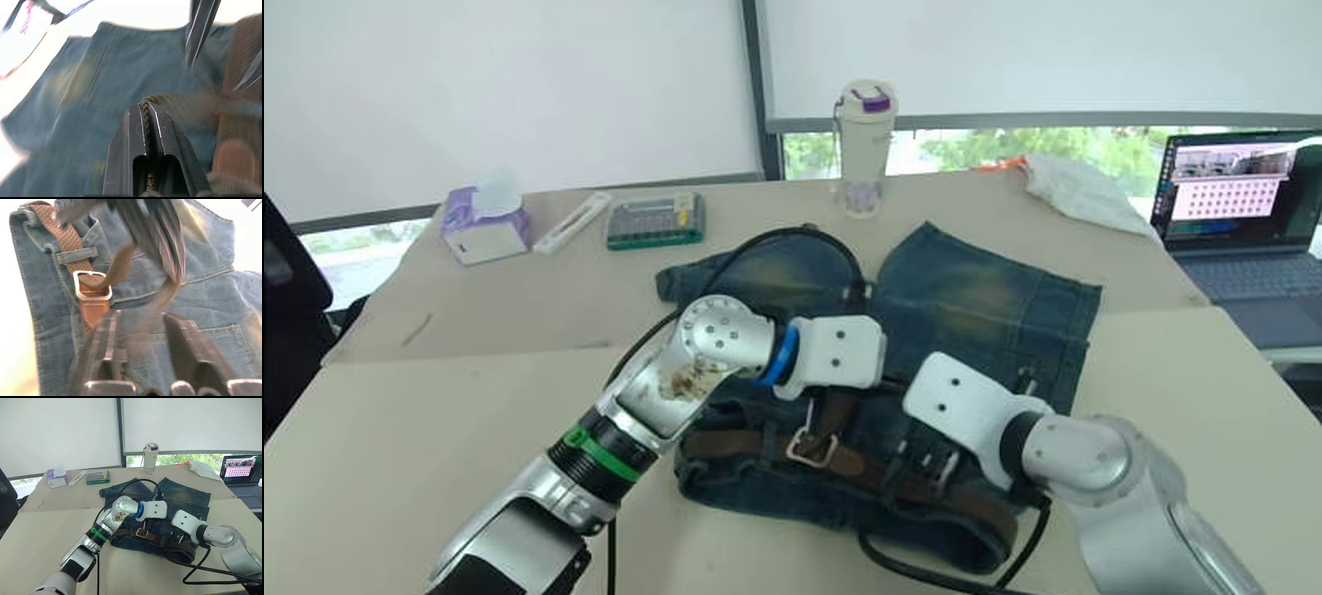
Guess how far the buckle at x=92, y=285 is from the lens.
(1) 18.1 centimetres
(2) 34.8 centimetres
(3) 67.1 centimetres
(1) 18.1 centimetres
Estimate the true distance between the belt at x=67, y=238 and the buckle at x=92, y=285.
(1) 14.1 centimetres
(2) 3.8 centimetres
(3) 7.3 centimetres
(3) 7.3 centimetres
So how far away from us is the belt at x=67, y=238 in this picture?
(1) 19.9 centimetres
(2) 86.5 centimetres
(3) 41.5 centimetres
(1) 19.9 centimetres
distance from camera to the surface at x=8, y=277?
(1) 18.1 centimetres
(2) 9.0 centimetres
(1) 18.1 centimetres
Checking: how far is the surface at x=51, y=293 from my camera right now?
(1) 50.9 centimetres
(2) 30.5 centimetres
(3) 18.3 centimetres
(3) 18.3 centimetres
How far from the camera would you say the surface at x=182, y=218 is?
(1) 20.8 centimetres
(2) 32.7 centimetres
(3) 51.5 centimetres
(2) 32.7 centimetres
